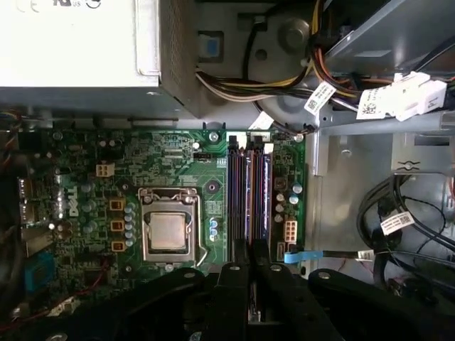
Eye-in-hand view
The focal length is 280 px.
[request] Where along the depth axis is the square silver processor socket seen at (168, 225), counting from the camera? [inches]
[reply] Depth: 9.6 inches.
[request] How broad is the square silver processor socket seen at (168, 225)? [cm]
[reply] Something like 3.1 centimeters.
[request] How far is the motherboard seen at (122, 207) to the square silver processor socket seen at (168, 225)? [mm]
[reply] approx 42 millimeters
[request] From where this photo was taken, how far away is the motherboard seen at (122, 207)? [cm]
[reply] It's about 24.0 centimeters away.
